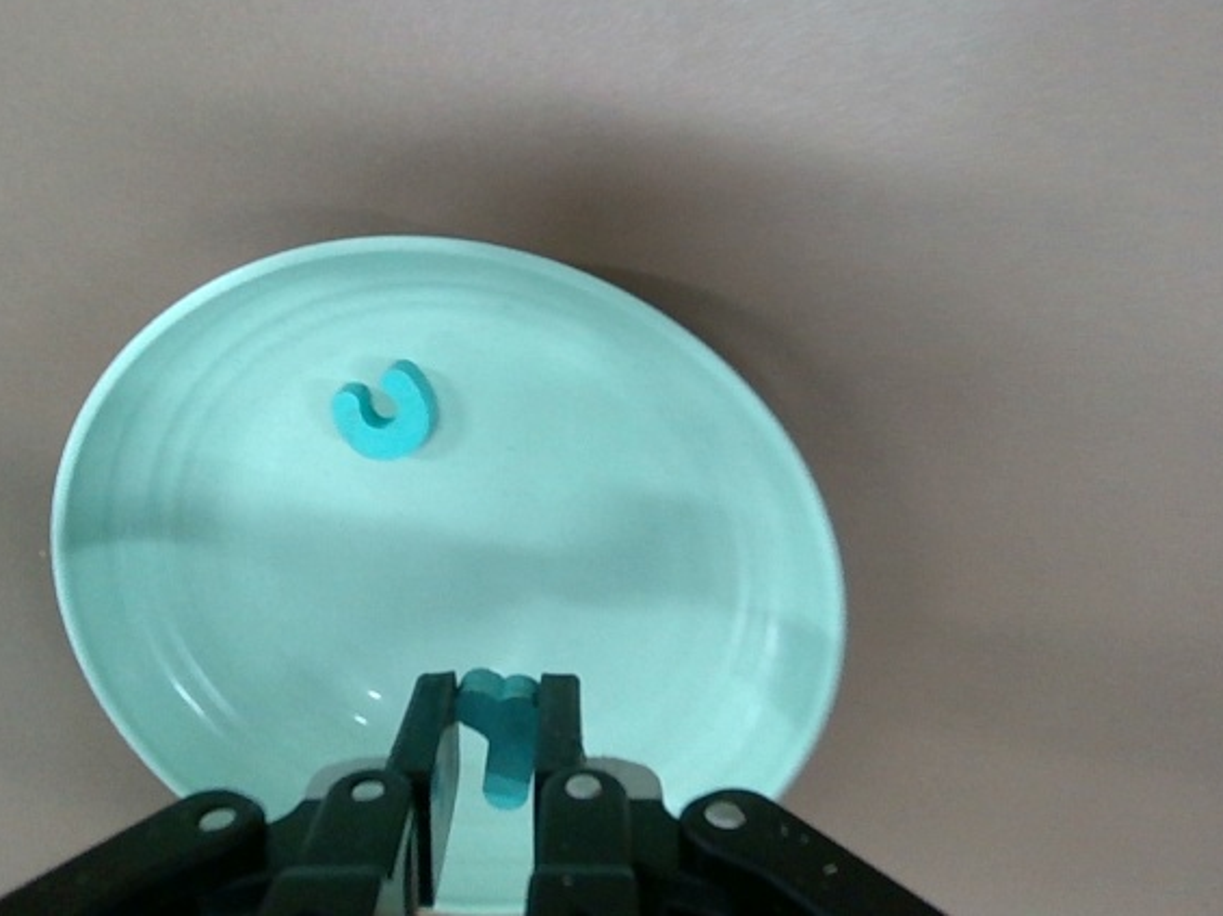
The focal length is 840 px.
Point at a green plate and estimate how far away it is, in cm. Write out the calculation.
Location: (607, 516)
Endpoints: (53, 531), (825, 519)
Span in the image = √((825 - 53)² + (531 - 519)²) = 772 px
Real span ≈ 18.6 cm
Distance = focal length × real span / span in the image = 840 × 18.6 / 772 = 20.2 cm
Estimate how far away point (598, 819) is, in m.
0.110
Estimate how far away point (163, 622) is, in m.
0.231
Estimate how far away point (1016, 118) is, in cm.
17.8
